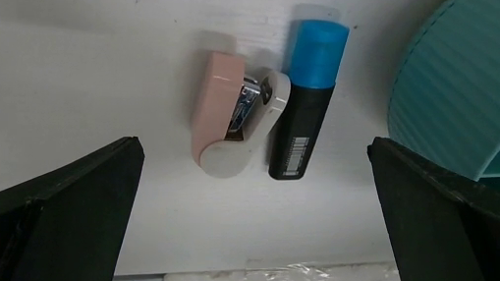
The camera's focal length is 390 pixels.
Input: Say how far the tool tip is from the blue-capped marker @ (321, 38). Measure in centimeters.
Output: 6.8 centimeters
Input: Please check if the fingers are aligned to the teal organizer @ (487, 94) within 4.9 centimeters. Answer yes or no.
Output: no
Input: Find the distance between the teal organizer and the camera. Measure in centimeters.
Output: 14.2 centimeters
